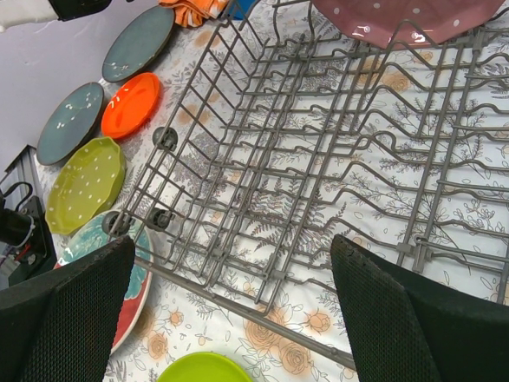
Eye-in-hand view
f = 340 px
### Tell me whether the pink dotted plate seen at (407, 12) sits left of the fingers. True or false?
False

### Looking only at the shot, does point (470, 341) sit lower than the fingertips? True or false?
True.

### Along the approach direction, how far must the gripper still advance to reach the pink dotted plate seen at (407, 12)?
30.2 centimetres from the fingertips.

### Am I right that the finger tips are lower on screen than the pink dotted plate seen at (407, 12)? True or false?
True.

